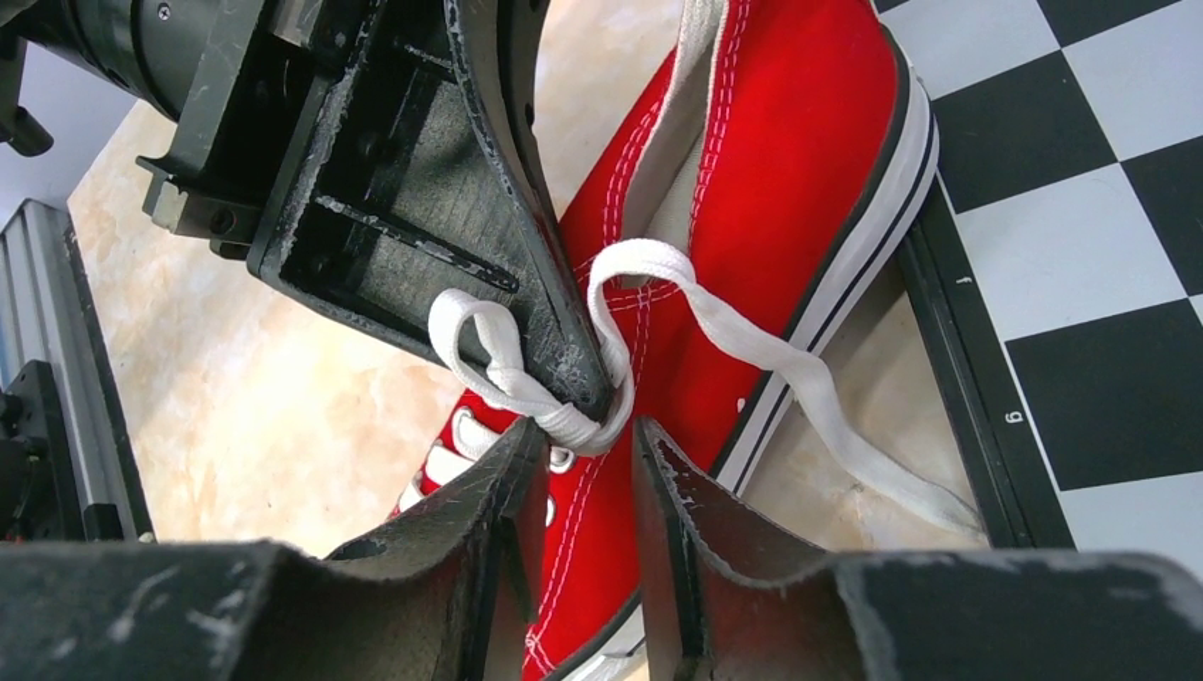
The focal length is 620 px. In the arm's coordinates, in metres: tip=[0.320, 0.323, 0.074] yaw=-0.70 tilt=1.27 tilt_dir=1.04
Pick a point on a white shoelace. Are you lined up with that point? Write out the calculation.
White shoelace: at (511, 390)
Spot straight below the gripper: (585, 429)
Gap right in the picture ≈ -0.009 m
Gap up in the picture ≈ 0.006 m
Picture right, in the arm's axes = (cos(yaw), sin(yaw)) = (cos(-0.70), sin(-0.70)) = (0.765, -0.644)
Picture up, in the arm's axes = (-sin(yaw), cos(yaw)) = (0.644, 0.765)
Move = gap right × picture right + gap up × picture up = -0.009 × (0.765, -0.644) + 0.006 × (0.644, 0.765) = (-0.003, 0.010) m
Goal = tip + move = (0.320, 0.323) + (-0.003, 0.010) = (0.317, 0.333) m
Length of the move = √((-0.003)² + 0.010²) = 0.010 m
Lined up (within 0.02 m)? 0.010 < 0.02, so yes
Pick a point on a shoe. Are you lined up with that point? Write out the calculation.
Shoe: at (745, 206)
Spot straight below the gripper: (585, 429)
Gap right in the picture ≈ 0.045 m
Gap up in the picture ≈ 0.048 m
Picture right, in the arm's axes = (cos(yaw), sin(yaw)) = (cos(-0.70), sin(-0.70)) = (0.765, -0.644)
Picture up, in the arm's axes = (-sin(yaw), cos(yaw)) = (0.644, 0.765)
Move = gap right × picture right + gap up × picture up = 0.045 × (0.765, -0.644) + 0.048 × (0.644, 0.765) = (0.065, 0.008) m
Goal = tip + move = (0.320, 0.323) + (0.065, 0.008) = (0.385, 0.331) m
Length of the move = √(0.065² + 0.008²) = 0.065 m
Lined up (within 0.02 m)? 0.065 ≥ 0.02, so no
